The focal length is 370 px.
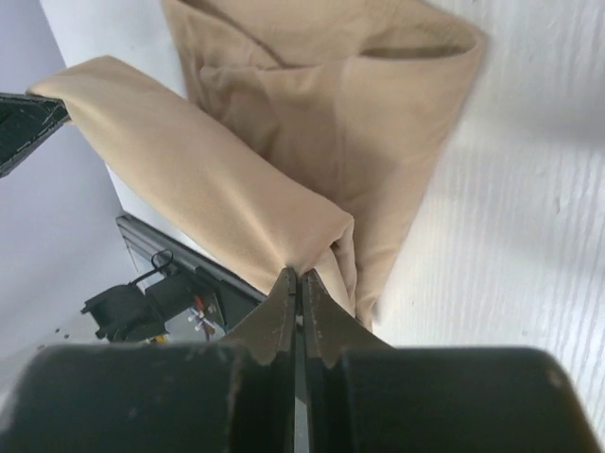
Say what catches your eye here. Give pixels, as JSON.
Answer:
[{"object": "cloth", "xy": [236, 198]}]

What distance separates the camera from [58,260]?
0.741m

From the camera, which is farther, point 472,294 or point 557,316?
point 472,294

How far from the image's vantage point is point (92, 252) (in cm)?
78.7

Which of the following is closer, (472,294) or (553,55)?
(553,55)

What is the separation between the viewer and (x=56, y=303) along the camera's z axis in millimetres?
756

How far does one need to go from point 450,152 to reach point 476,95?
0.112 feet

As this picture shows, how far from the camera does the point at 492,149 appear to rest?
7.87 inches

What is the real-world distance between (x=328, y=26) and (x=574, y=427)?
24.6cm

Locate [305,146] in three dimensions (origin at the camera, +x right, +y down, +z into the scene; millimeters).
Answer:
(0, -63, 275)

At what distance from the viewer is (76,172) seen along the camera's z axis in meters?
0.725

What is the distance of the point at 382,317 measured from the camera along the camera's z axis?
1.030 feet

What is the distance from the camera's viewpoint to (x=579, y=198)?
0.181m

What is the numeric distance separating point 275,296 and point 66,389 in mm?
80

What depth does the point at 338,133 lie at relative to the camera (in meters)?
0.247

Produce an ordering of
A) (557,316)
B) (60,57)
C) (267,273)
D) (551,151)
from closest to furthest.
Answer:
(267,273) < (551,151) < (557,316) < (60,57)

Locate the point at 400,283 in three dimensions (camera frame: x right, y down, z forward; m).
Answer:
(0.074, 0.041, 0.285)

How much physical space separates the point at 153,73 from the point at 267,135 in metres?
0.224
